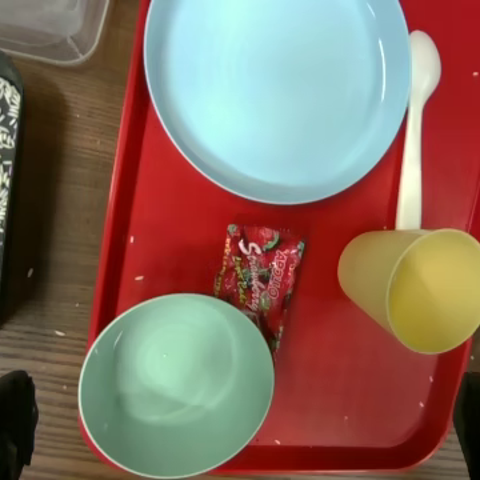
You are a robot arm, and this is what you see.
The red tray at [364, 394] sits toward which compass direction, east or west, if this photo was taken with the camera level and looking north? east
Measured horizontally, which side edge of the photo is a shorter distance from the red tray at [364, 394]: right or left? right
